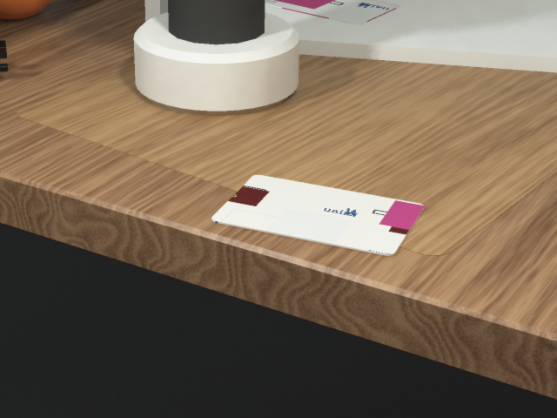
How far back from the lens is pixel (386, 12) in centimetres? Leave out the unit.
80.5
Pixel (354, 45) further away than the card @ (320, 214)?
Yes.
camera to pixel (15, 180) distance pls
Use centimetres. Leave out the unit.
58.9
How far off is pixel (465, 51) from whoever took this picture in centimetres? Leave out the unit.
73.8
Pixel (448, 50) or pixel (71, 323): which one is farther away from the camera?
pixel (71, 323)
